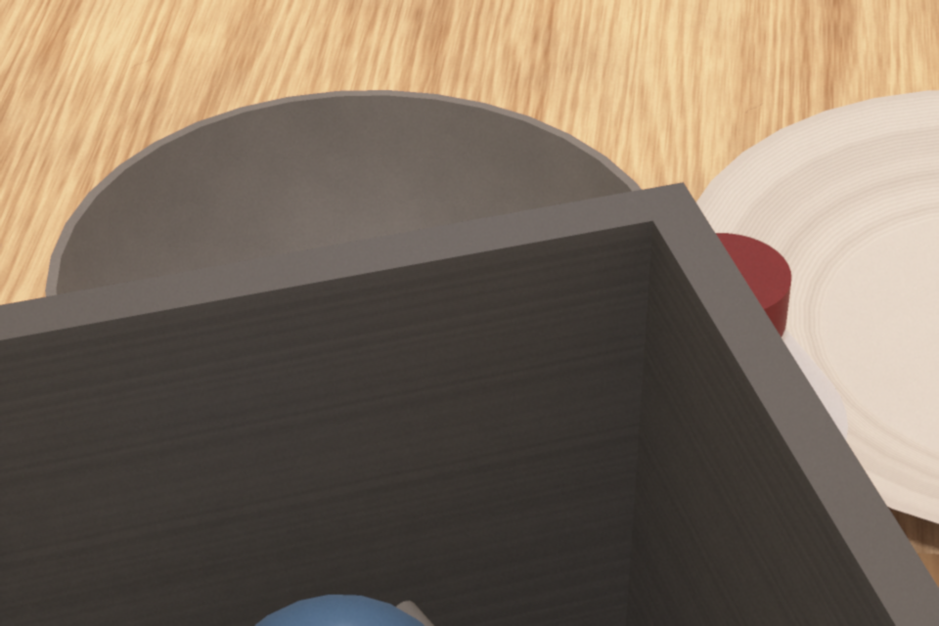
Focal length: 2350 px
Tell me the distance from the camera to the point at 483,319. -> roughly 42.4 centimetres
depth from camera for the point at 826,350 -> roughly 72.8 centimetres
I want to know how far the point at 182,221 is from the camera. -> roughly 71.6 centimetres
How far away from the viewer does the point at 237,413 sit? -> roughly 42.0 centimetres
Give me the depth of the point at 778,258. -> roughly 53.9 centimetres
